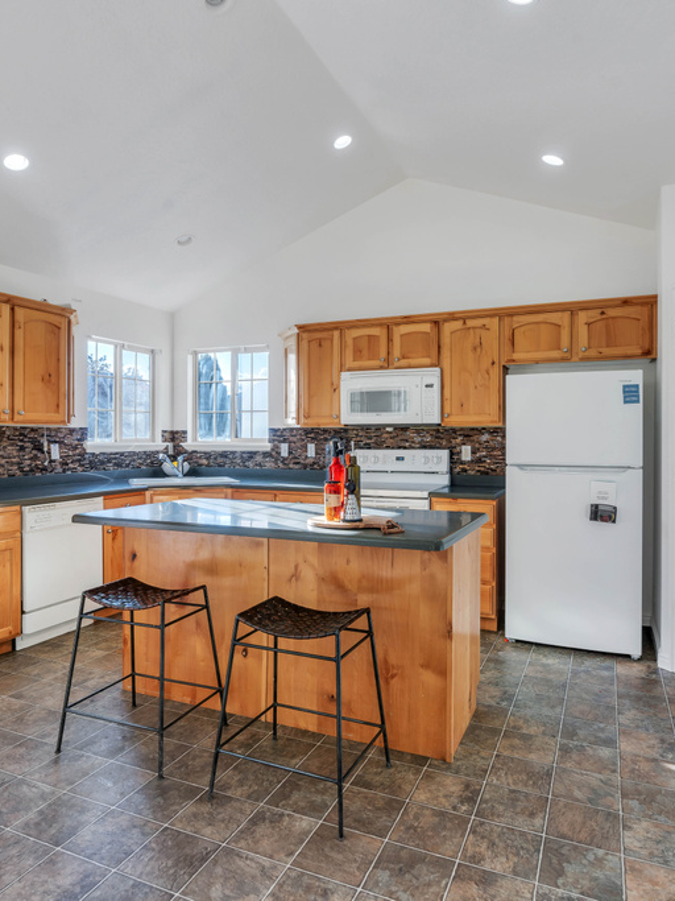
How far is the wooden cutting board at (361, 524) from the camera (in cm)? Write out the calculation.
Endpoints: (307, 520), (403, 528)
Physical size: about 35.8 cm
Size in pixels = sqrt((403 - 307)^2 + (528 - 520)^2) = 96 px
Focal length: about 620 px
Depth = focal length * physical size / size in pixels = 620 * 35.8 / 96 = 231.2 cm
